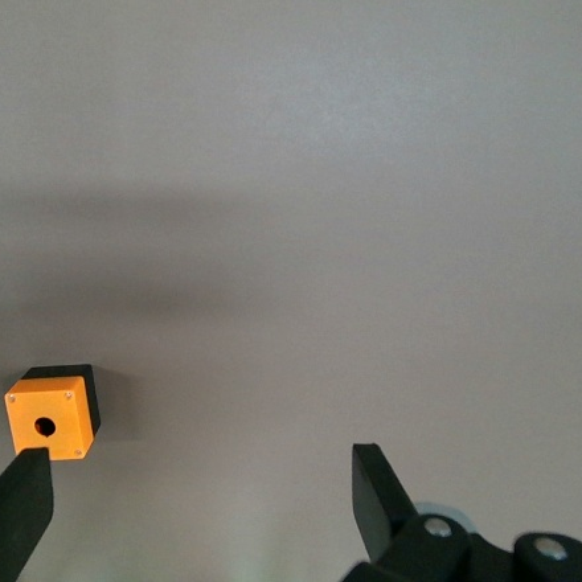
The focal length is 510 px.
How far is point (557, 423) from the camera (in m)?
0.570
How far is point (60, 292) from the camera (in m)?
0.545
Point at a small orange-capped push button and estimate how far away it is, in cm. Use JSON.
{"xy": [52, 404], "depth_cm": 50.6}
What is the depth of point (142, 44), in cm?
48.5
